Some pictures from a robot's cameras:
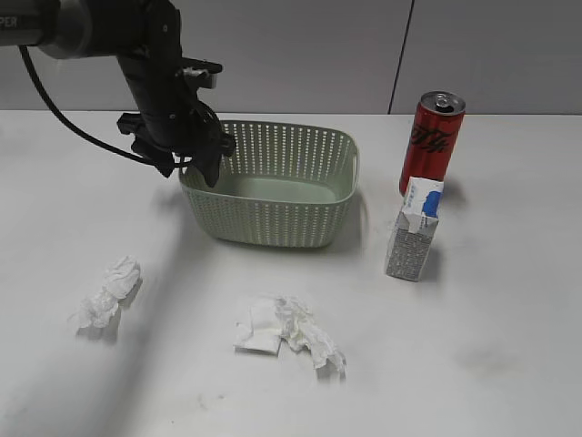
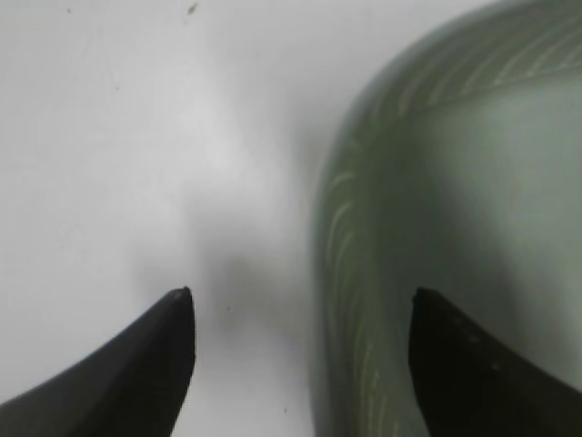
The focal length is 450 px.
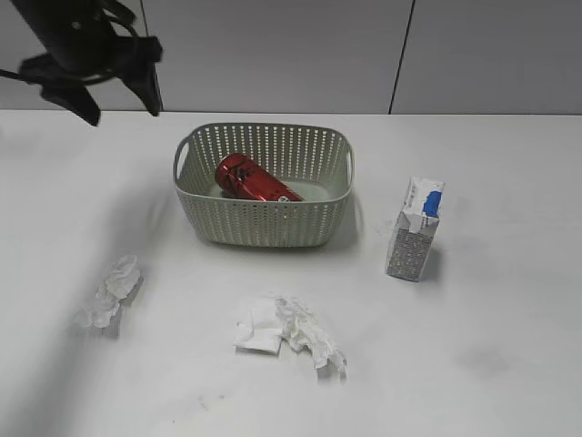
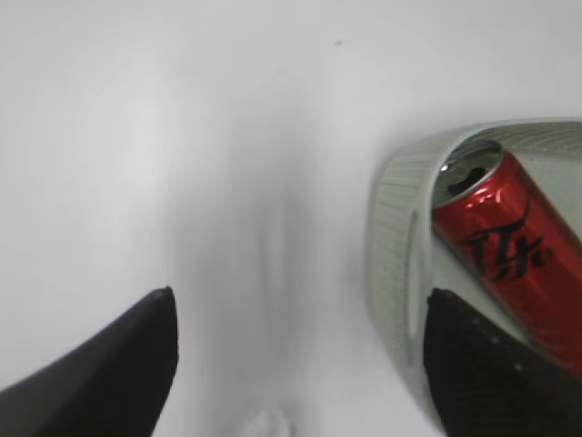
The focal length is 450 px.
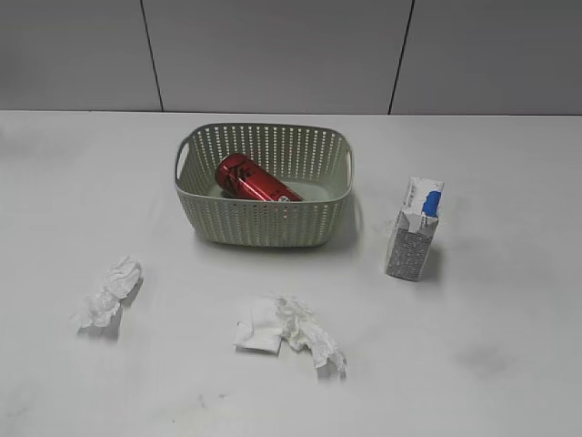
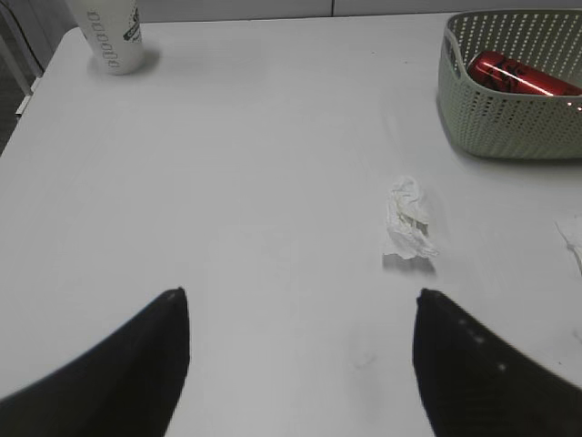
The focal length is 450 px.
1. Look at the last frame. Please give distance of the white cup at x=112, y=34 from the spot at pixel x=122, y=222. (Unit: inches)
10.6 inches
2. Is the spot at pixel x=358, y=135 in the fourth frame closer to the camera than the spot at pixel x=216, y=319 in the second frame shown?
no
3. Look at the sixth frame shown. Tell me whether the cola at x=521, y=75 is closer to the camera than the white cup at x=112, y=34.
yes
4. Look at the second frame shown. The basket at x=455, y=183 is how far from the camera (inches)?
6.6 inches
